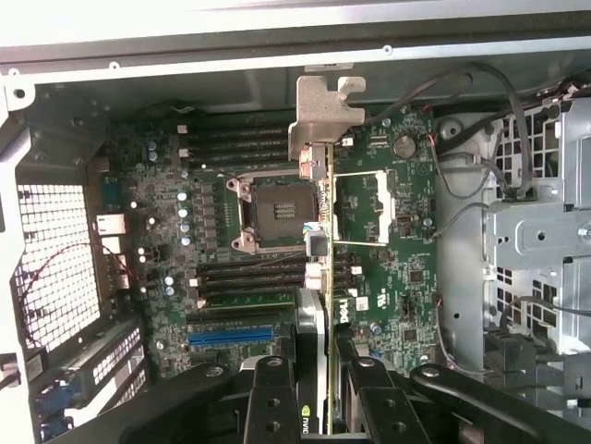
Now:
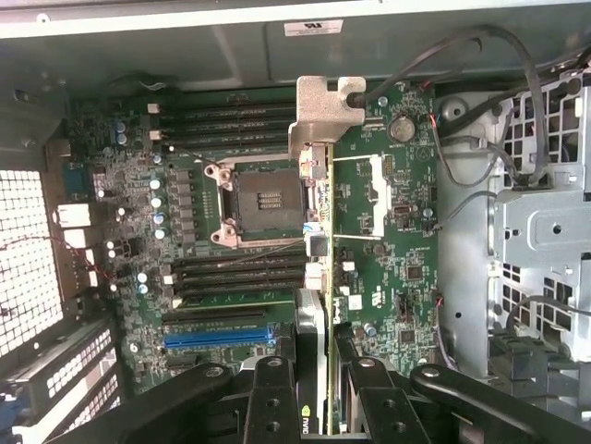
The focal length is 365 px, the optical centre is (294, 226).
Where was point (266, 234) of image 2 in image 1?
[281, 241]
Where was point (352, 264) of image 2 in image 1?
[359, 268]
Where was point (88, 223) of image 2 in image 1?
[122, 231]
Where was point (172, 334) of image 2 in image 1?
[195, 333]
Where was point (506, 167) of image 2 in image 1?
[498, 181]
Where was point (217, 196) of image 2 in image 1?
[238, 207]
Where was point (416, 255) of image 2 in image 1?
[417, 260]
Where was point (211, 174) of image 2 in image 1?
[232, 187]
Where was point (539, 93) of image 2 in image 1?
[523, 118]
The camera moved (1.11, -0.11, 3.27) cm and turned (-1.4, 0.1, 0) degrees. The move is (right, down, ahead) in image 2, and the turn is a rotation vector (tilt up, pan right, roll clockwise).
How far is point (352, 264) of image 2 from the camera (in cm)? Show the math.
Same point in image 1: (359, 268)
Lens distortion: small
With the camera's turn undone = (359, 268) rotated by (1.4, -0.1, 0) degrees = (358, 259)
Disparity in x = 358 − 352 = 6 px, too small to triangulate
Depth ≈ 29.9 cm
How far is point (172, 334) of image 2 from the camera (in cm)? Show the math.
Same point in image 1: (195, 333)
Lens distortion: small
With the camera's turn undone = (195, 333) rotated by (1.4, -0.1, 0) degrees = (195, 323)
Disparity in x = 195 − 172 = 23 px
Pixels from centre = 195 − 294 = -99 px
Depth = (focal length × move right − pixels from centre × move ahead) ÷ disparity = (365 × 1.11 − (-99) × 3.27) ÷ 23 = (405.15 − (-323.73)) ÷ 23 = 728.88 ÷ 23 = 31.7 cm
